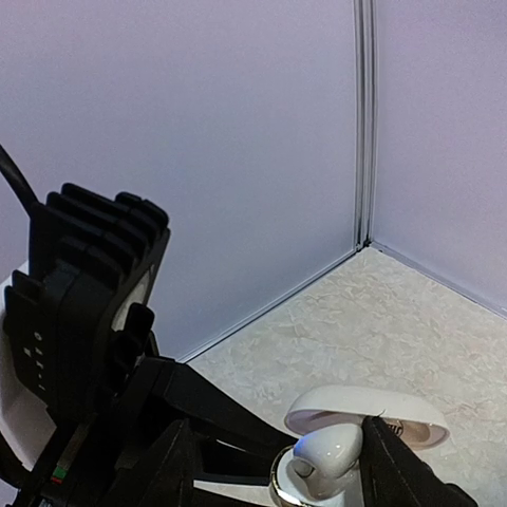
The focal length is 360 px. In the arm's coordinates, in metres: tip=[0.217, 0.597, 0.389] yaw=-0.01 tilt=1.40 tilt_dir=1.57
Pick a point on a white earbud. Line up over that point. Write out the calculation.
White earbud: pixel (327, 453)
Where the gripper would land: (280, 453)
Error right in the image ≈ 0.014 m
Error up in the image ≈ -0.007 m
Image right, in the arm's axes = (cos(yaw), sin(yaw)) = (cos(-0.01), sin(-0.01)) = (1.000, -0.010)
Image up, in the arm's axes = (-sin(yaw), cos(yaw)) = (0.010, 1.000)
Move = error right × image right + error up × image up = 0.014 × (1.000, -0.010) + (-0.007) × (0.010, 1.000) = (0.014, -0.007) m
Goal = tip + move = (0.217, 0.597) + (0.014, -0.007) = (0.231, 0.590) m
Distance to move = √(0.014² + (-0.007)²) = 0.016 m
Lined up to begin with (within 0.02 m)? 0.016 < 0.02, so yes
